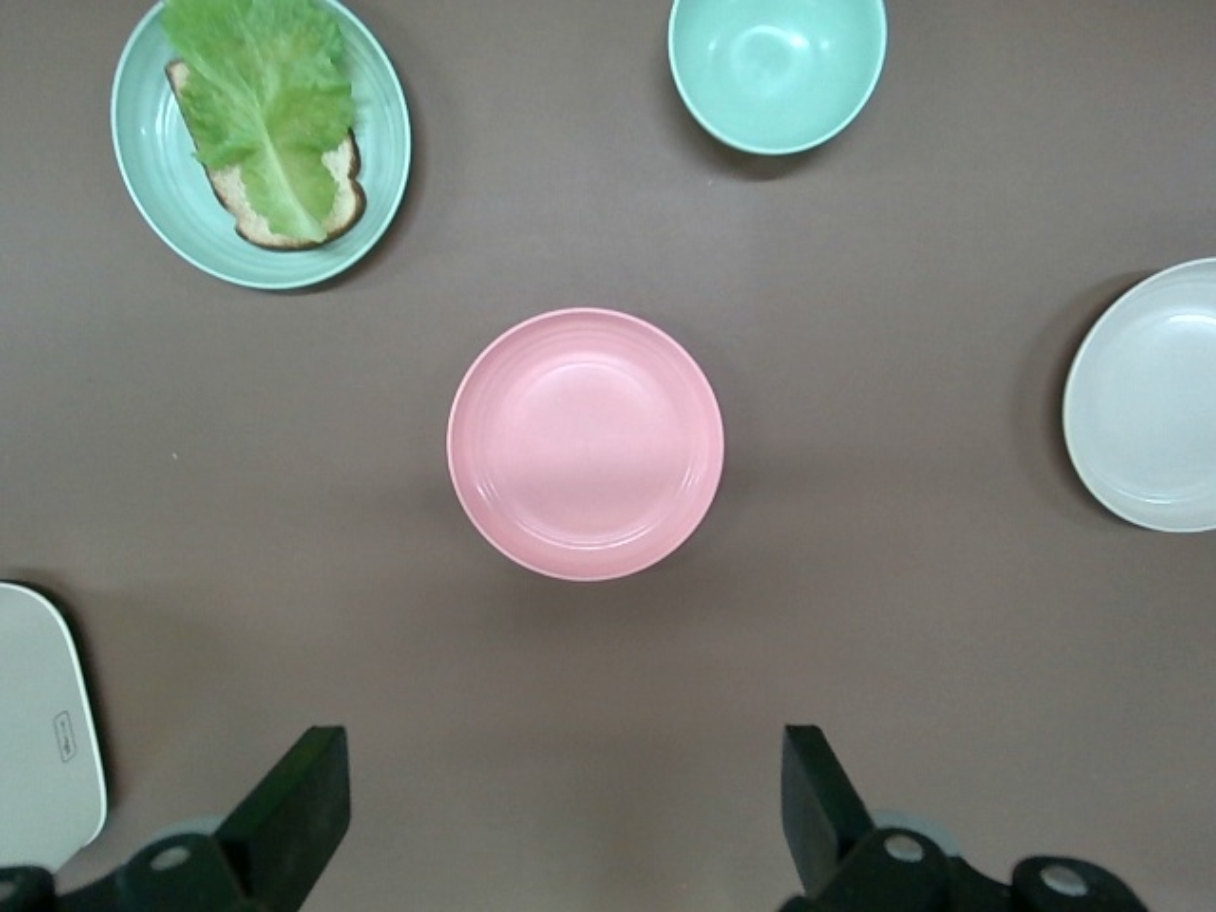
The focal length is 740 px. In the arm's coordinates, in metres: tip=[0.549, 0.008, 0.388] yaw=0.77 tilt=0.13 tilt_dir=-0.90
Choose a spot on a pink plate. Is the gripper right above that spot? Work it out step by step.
Pink plate: pixel (584, 428)
Spot straight below the gripper: (606, 434)
Error right in the picture ≈ -0.017 m
Error up in the picture ≈ 0.005 m
Picture right, in the arm's axes = (cos(yaw), sin(yaw)) = (cos(0.77), sin(0.77)) = (0.718, 0.696)
Picture up, in the arm's axes = (-sin(yaw), cos(yaw)) = (-0.696, 0.718)
Move = error right · picture right + error up · picture up = -0.017 · (0.718, 0.696) + 0.005 · (-0.696, 0.718) = (-0.016, -0.008) m
Goal = tip + move = (0.549, 0.008) + (-0.016, -0.008) = (0.533, 0.000) m
Distance to move = √((-0.016)² + (-0.008)²) = 0.018 m
Lined up (within 0.02 m)? 0.018 < 0.02, so yes
